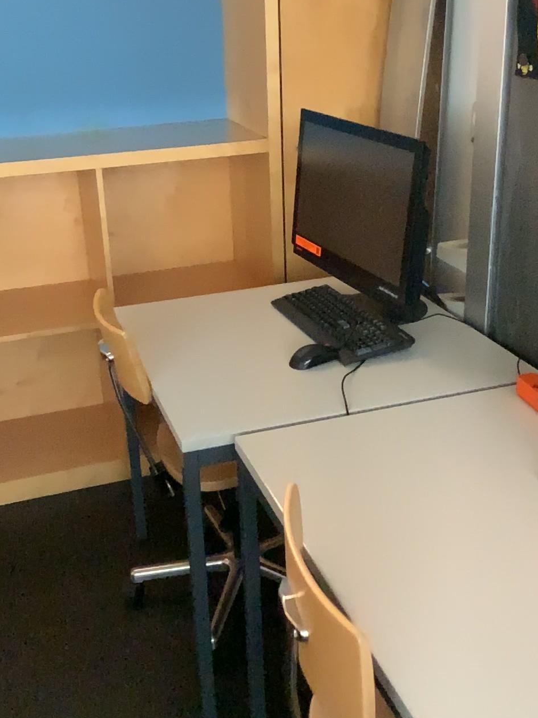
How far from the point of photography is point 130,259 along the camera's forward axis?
126 inches

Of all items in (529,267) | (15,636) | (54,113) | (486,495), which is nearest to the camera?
(486,495)

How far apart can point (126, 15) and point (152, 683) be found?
6.61ft

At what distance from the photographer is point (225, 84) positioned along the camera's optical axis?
298 cm

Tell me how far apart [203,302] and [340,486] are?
1.03m

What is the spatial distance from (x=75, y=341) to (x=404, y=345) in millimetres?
1587

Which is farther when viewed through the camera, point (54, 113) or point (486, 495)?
point (54, 113)

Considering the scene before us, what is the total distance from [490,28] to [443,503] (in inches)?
57.0

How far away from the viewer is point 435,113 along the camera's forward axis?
265cm

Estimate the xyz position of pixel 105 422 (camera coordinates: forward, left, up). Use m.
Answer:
(3.24, 0.58, -0.22)

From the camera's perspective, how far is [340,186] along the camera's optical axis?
2243 mm

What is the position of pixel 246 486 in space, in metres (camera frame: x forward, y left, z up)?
(1.77, 0.04, -0.25)

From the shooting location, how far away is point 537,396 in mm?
1858

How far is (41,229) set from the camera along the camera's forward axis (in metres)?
3.08

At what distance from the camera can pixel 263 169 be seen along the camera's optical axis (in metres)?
2.82

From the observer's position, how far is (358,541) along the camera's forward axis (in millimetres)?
1414

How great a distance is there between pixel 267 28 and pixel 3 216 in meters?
1.08

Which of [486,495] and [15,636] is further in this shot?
[15,636]

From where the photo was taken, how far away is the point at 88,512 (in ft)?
9.29

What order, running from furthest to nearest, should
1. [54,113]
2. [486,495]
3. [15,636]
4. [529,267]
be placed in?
[54,113]
[15,636]
[529,267]
[486,495]

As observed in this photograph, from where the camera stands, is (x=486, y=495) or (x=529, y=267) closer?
(x=486, y=495)

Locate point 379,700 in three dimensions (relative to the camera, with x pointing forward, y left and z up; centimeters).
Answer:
(123, -15, -45)

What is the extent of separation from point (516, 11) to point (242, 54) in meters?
1.15
